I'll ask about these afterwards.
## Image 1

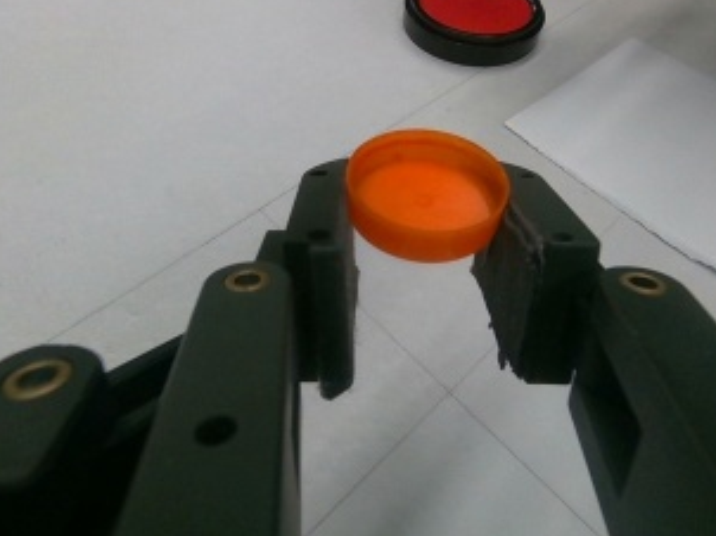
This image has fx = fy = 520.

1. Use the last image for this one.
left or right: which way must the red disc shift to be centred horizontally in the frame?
Left.
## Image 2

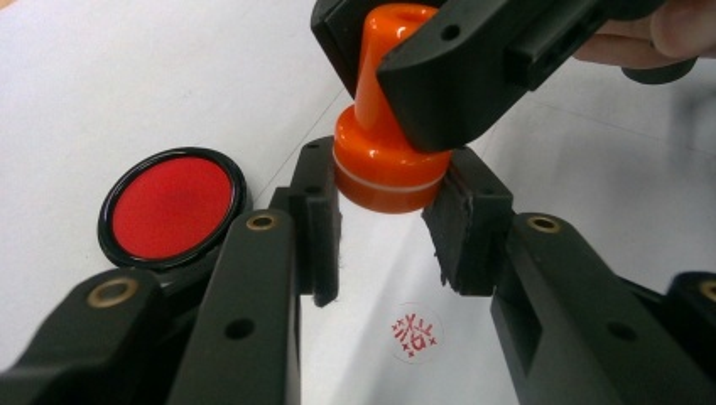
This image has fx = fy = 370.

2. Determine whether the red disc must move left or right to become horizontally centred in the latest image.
Right.
